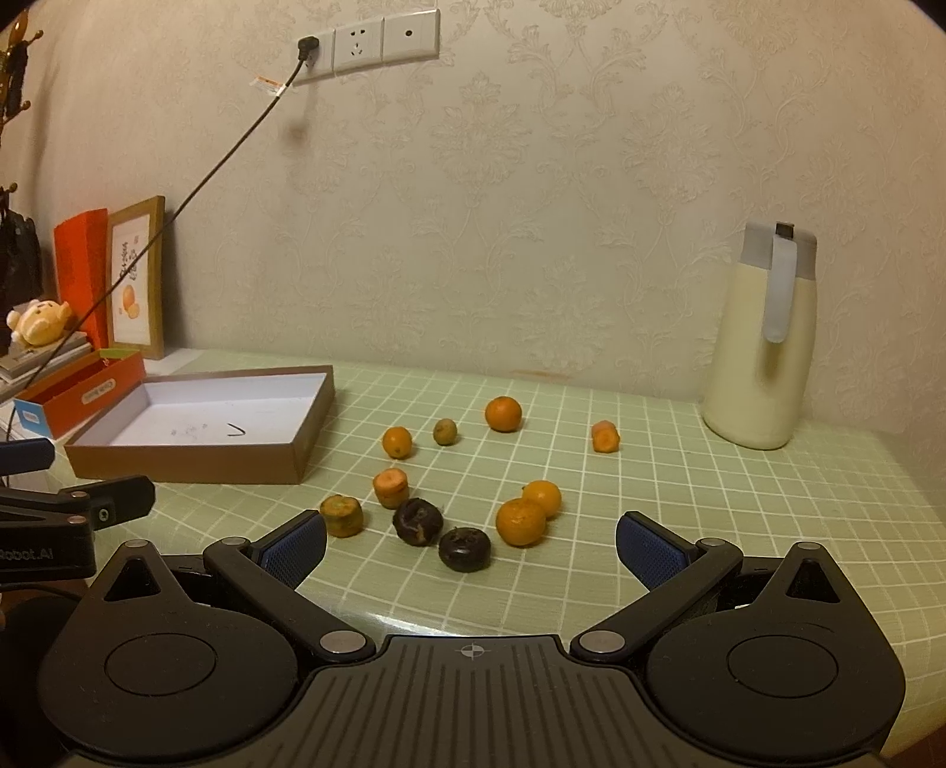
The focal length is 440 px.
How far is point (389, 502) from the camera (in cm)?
37.9
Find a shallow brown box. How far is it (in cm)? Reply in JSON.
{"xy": [241, 428], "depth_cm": 50.7}
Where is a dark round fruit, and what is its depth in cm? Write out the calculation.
Position in the image: (465, 547)
Edges: (438, 549), (491, 549)
Span in the image = 491 - 438 = 53 px
True span ≈ 3.9 cm
Depth = focal length × true span / span in the image = 440 × 3.9 / 53 = 32.4 cm
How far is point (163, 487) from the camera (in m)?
0.384
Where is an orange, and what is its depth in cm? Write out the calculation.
Position in the image: (520, 518)
Edges: (495, 522), (546, 522)
Span in the image = 546 - 495 = 51 px
True span ≈ 4.0 cm
Depth = focal length × true span / span in the image = 440 × 4.0 / 51 = 34.5 cm
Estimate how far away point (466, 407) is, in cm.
57.2
